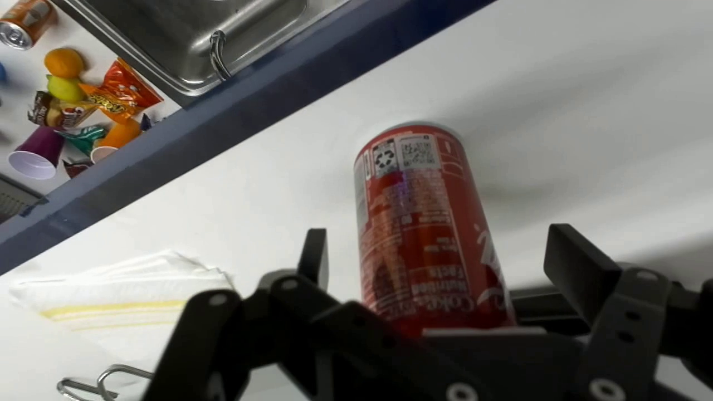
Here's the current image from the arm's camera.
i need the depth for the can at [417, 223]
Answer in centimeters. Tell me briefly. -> The can at [417, 223] lies at roughly 15.3 centimeters from the camera.
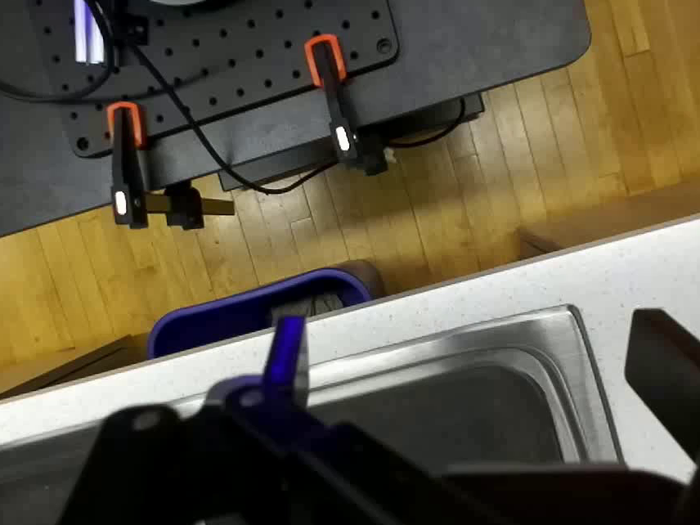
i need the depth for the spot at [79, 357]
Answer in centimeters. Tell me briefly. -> The spot at [79, 357] lies at roughly 141.9 centimeters from the camera.
